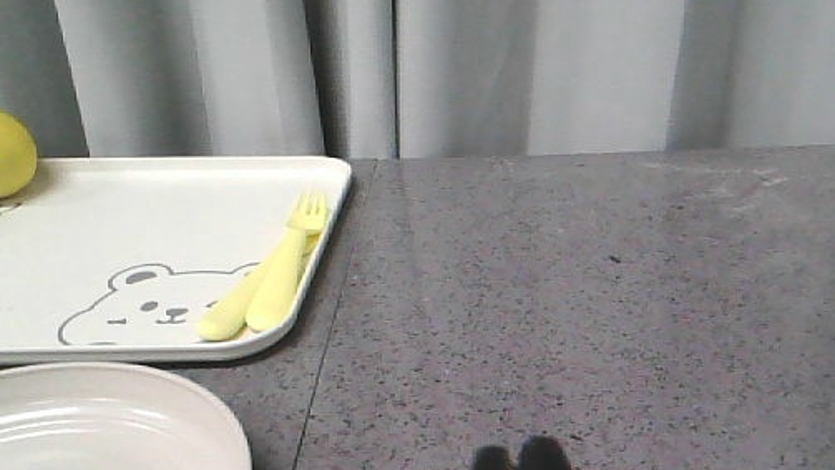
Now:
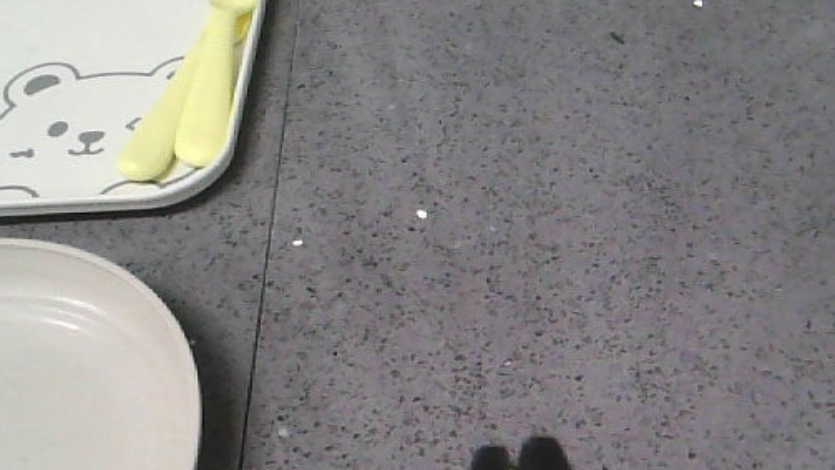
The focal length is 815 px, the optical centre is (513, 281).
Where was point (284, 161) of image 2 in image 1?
[334, 333]
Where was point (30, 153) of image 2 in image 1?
[124, 321]
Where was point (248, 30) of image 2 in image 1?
[314, 247]
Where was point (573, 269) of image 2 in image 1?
[575, 412]
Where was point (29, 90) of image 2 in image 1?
[129, 280]
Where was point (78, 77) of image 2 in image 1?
[172, 273]
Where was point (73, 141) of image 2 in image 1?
[161, 314]
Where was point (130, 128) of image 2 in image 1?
[209, 307]
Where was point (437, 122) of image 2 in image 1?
[463, 309]
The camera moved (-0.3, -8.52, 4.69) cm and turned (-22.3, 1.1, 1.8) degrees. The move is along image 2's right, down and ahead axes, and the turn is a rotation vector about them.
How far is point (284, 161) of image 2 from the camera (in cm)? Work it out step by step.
Same point in image 1: (334, 333)
Lens distortion: small
Corrected for the turn = (334, 333) rotated by (22.3, -1.1, -1.8) degrees = (304, 12)
Parallax in y = 12 − 161 = -149 px
Pixels from centre = 12 − 281 = -269 px
Depth = (focal length × move down − pixels from centre × move ahead) / parallax = (815 × (-8.52) − (-269) × 4.69) / (-149) = (-6943.8 − (-1261.61)) / (-149) = -5682.19 / (-149) = 38.1 cm
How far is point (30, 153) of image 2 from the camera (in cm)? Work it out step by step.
Same point in image 1: (124, 321)
Lens distortion: small
Corrected for the turn = (124, 321) rotated by (22.3, -1.1, -1.8) degrees = (78, 5)
Parallax in y = 5 − 153 = -148 px
Pixels from centre = 5 − 281 = -276 px
Depth = (focal length × move down − pixels from centre × move ahead) / parallax = (815 × (-8.52) − (-276) × 4.69) / (-148) = (-6943.8 − (-1294.44)) / (-148) = -5649.36 / (-148) = 38.2 cm
